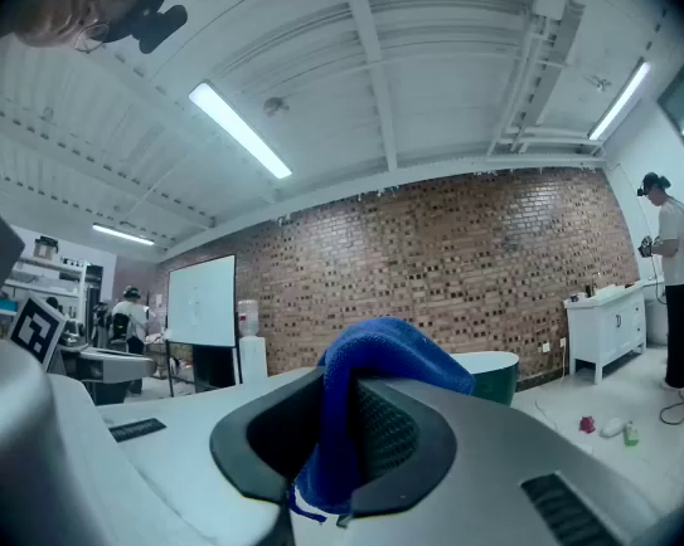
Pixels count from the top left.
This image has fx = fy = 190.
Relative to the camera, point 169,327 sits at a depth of 230.4 cm.
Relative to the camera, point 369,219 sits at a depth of 272.2 cm.
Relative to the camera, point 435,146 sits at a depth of 254.0 cm.
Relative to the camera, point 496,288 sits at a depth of 204.5 cm.
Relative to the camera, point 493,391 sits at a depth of 126.1 cm.
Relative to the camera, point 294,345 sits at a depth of 271.3 cm.
